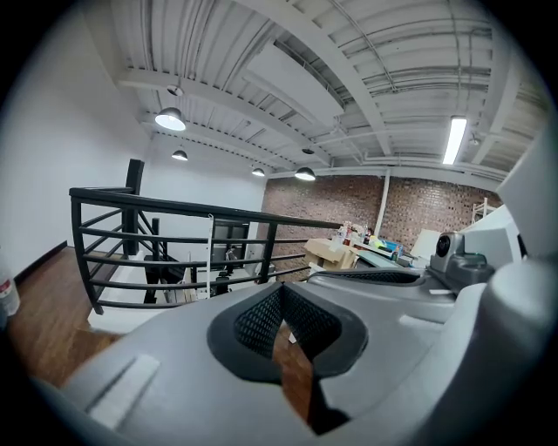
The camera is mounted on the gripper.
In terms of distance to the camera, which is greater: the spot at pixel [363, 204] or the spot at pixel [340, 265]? spot at pixel [363, 204]
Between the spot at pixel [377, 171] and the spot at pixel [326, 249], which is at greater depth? spot at pixel [377, 171]
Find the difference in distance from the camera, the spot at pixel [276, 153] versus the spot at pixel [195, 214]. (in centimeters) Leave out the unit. 399
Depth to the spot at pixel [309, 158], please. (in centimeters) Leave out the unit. 451
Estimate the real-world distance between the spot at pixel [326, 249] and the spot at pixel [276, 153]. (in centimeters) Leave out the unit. 485
